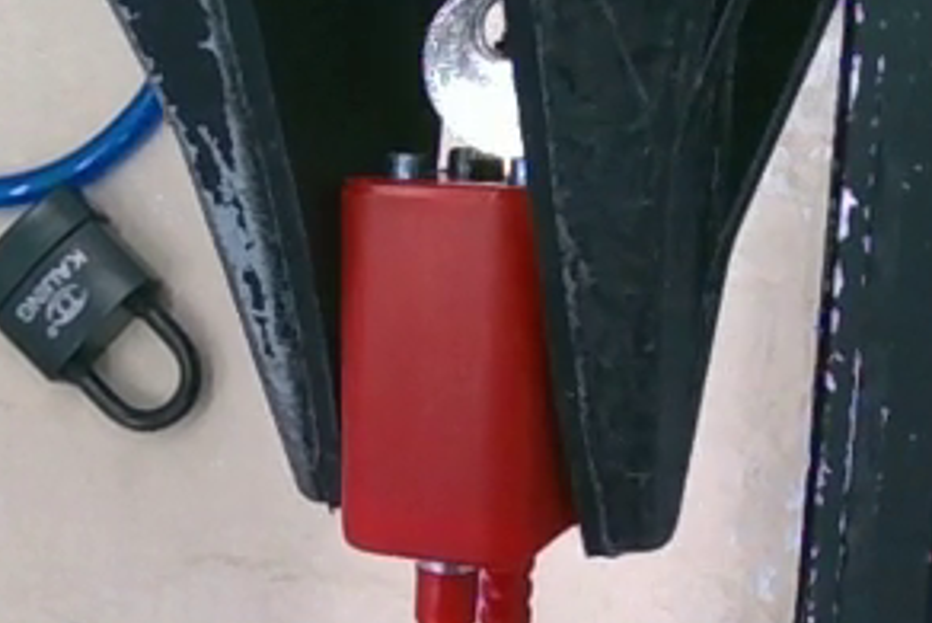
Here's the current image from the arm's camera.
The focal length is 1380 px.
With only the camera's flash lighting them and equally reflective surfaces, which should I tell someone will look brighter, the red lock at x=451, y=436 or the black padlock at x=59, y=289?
The red lock.
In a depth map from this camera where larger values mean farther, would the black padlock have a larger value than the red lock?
Yes.
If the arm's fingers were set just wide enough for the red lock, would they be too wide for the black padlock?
No.
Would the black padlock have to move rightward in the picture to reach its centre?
Yes.
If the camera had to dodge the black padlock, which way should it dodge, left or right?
Right.
